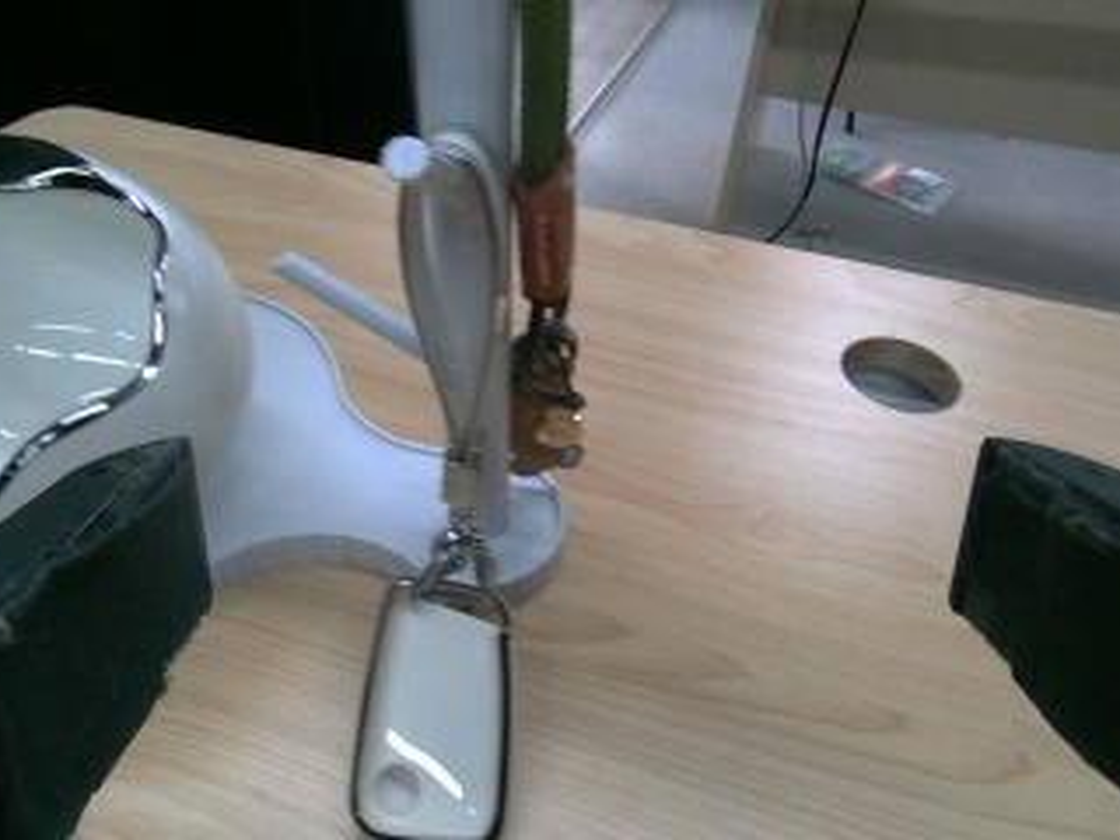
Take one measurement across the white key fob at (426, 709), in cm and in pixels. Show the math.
Actual size: about 3.9 cm
Opposite edges: (364, 705), (510, 716)
Size in the image = sqrt((510 - 364)^2 + (716 - 705)^2) = 146 px
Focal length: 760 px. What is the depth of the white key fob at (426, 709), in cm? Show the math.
Distance = focal length * actual size / size in the image = 760 * 3.9 / 146 = 20.3 cm
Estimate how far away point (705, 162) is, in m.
1.803
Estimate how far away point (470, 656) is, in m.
0.206
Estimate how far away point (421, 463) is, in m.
0.271
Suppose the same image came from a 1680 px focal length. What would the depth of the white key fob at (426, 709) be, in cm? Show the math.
Distance = focal length * actual size / size in the image = 1680 * 3.9 / 146 = 44.9 cm
